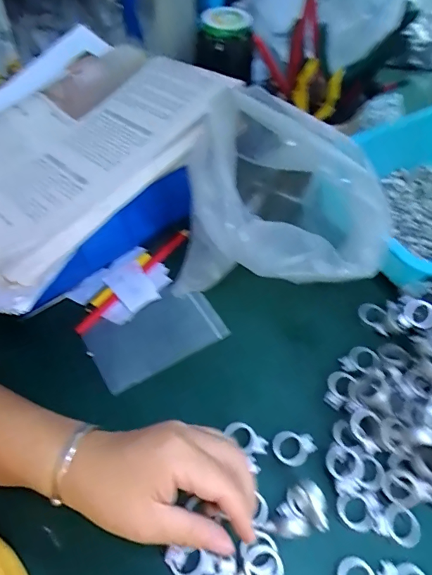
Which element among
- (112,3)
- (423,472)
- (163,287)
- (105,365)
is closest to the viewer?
(423,472)

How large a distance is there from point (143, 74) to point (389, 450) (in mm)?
432

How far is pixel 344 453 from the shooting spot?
338 millimetres

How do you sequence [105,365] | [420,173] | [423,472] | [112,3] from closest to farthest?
[423,472] < [105,365] < [420,173] < [112,3]

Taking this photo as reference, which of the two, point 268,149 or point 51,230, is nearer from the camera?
point 51,230

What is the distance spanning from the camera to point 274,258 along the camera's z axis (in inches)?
12.76

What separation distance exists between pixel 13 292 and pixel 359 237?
290mm

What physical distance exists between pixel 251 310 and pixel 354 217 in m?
0.14

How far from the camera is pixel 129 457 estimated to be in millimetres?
257

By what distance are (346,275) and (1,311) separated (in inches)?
11.07

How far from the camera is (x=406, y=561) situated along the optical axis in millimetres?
304

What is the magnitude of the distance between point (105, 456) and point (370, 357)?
25.5cm

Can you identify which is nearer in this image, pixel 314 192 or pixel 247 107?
pixel 247 107

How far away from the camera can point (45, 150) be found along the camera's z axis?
42.4 centimetres

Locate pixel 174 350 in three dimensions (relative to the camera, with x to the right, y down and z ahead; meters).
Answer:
(-0.041, 0.061, 0.405)

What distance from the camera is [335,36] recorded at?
0.51 metres

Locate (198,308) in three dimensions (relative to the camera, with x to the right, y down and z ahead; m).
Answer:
(-0.019, 0.022, 0.430)

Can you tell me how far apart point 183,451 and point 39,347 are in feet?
0.78

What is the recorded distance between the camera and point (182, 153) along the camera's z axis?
1.239 ft

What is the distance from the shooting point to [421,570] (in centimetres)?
30.2

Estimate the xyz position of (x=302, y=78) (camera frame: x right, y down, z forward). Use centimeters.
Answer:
(8.5, -20.6, 40.8)

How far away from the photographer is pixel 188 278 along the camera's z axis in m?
0.44

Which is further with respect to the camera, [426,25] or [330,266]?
[426,25]
